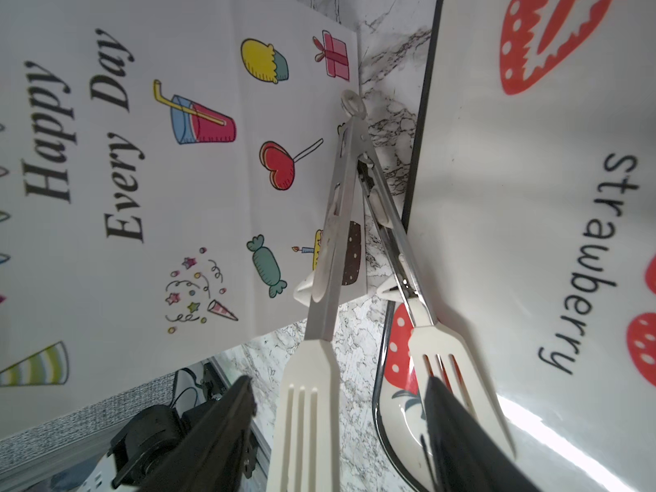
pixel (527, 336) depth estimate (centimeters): 15.8
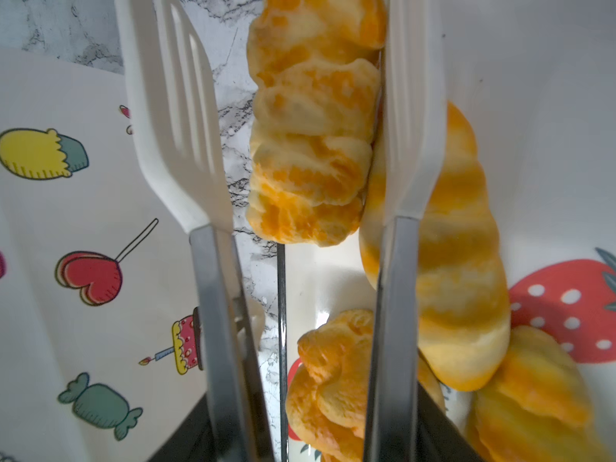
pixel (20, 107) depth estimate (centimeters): 13.2
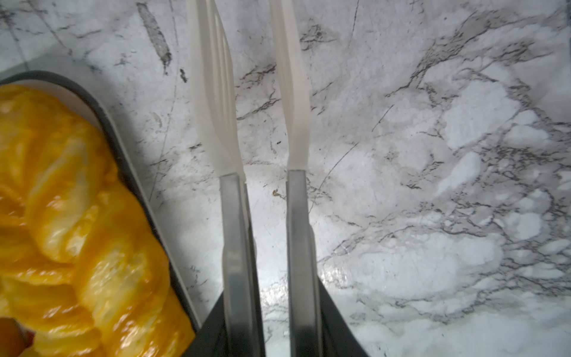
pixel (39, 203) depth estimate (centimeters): 10.0
